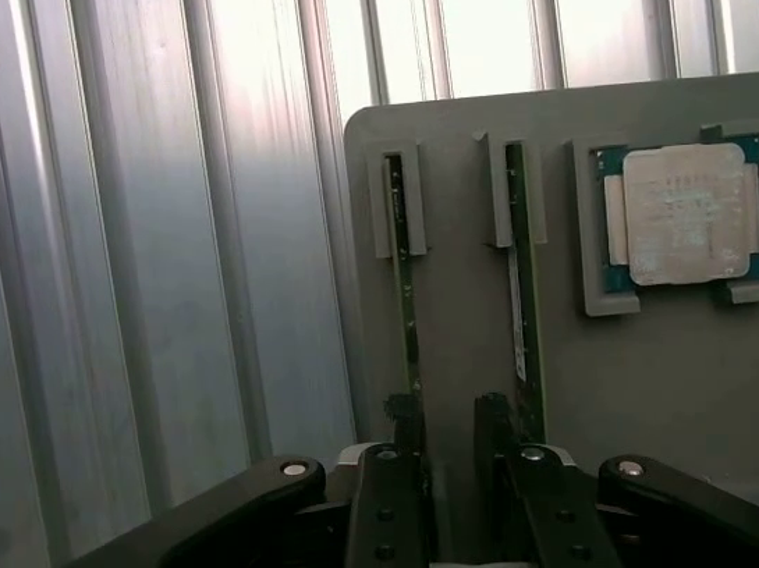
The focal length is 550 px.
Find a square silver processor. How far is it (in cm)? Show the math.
Location: (690, 216)
Opposite edges: (687, 145), (693, 282)
Size in the image = √((693 - 687)² + (282 - 145)²) = 137 px
Physical size ≈ 4.3 cm
Depth = focal length × physical size / size in the image = 550 × 4.3 / 137 = 17.3 cm
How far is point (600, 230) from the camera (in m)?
0.173
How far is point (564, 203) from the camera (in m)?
0.181
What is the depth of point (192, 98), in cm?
19.4
